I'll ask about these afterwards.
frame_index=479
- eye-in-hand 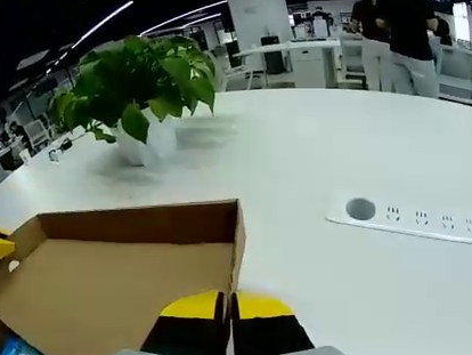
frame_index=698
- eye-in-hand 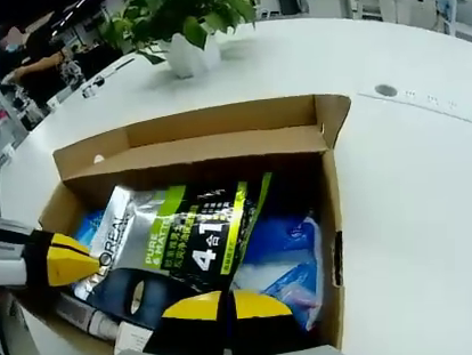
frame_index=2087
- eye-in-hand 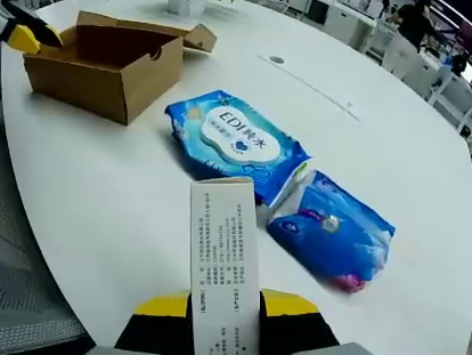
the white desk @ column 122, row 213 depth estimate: 24.2cm.
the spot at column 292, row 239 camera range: 24.4cm.
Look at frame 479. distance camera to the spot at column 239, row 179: 39.2cm.
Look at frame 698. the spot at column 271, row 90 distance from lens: 40.9cm.
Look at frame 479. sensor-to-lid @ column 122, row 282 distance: 18.0cm.
